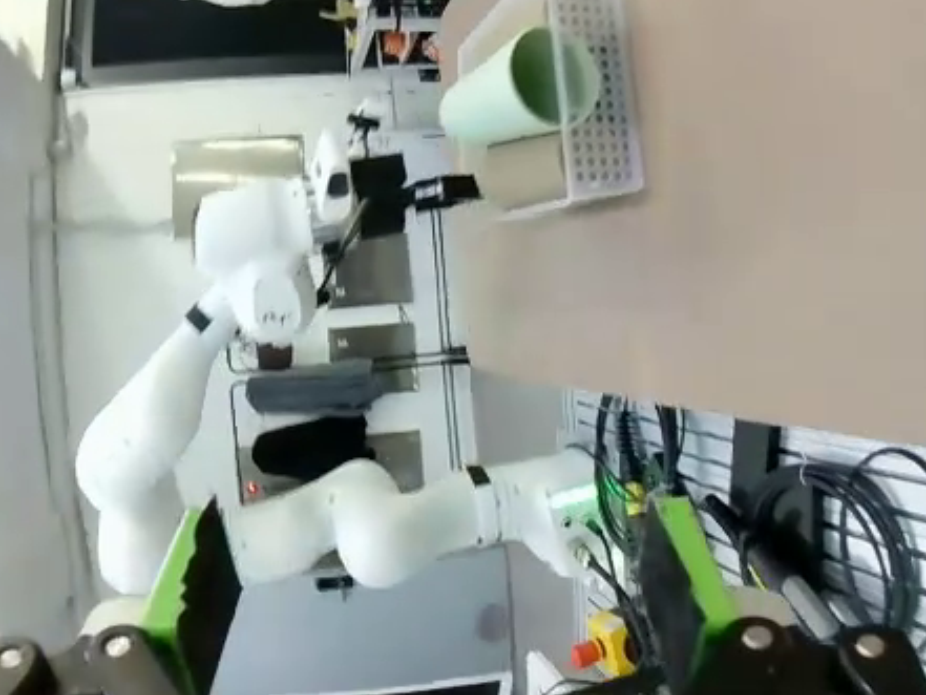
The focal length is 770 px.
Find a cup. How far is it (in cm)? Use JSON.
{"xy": [507, 99], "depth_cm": 59.9}
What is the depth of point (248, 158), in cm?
433.0
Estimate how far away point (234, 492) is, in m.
4.193
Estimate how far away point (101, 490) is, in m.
0.866
